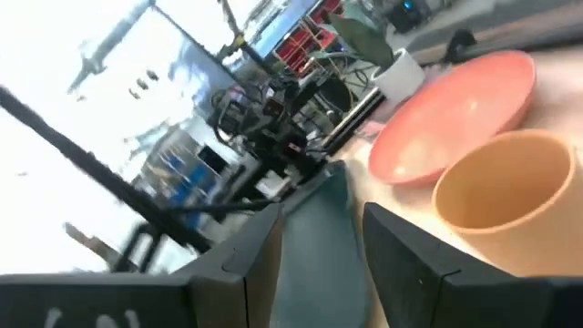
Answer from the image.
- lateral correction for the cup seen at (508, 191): right
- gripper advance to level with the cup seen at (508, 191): 9.7 cm
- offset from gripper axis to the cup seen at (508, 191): 14.3 cm right, then 3.5 cm down
